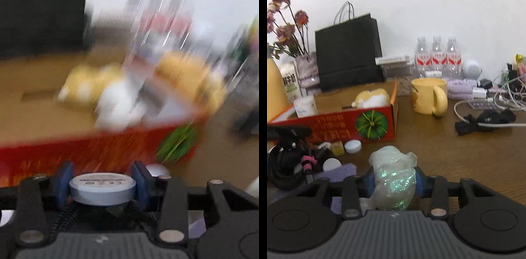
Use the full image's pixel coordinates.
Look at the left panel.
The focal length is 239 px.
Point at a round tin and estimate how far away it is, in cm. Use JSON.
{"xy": [102, 188], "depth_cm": 10.9}
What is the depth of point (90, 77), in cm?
37.0
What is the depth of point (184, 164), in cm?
27.8
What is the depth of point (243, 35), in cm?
68.6
